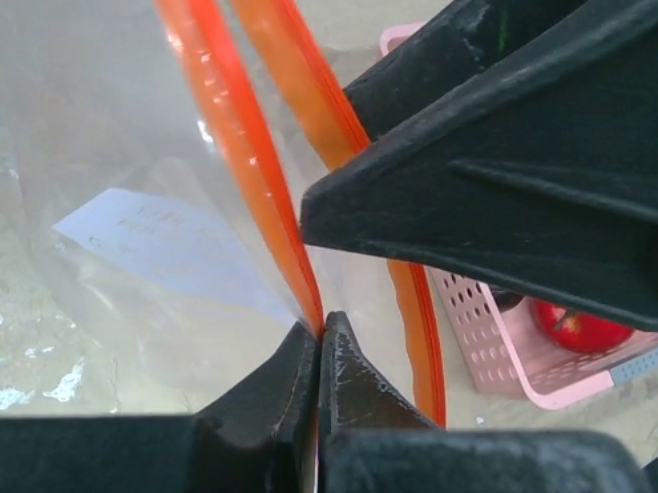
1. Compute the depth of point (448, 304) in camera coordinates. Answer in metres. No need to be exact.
Maybe 0.39m.
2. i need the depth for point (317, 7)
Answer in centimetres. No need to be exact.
The camera is 48cm from point (317, 7).
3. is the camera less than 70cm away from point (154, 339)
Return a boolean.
true
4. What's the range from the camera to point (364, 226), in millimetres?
109mm.
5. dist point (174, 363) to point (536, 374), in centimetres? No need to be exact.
That's roughly 27cm.
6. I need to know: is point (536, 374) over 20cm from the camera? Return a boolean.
true
